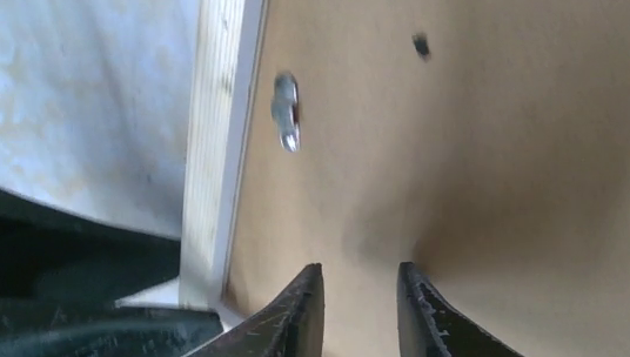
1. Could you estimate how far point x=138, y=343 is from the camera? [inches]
about 7.0 inches
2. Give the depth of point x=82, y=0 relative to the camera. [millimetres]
about 200 millimetres
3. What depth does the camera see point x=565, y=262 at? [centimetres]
about 11.9 centimetres
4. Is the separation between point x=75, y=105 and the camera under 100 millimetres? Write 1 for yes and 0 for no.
0
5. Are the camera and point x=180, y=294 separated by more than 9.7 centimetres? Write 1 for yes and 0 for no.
1
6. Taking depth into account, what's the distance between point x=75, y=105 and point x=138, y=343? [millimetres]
about 111 millimetres
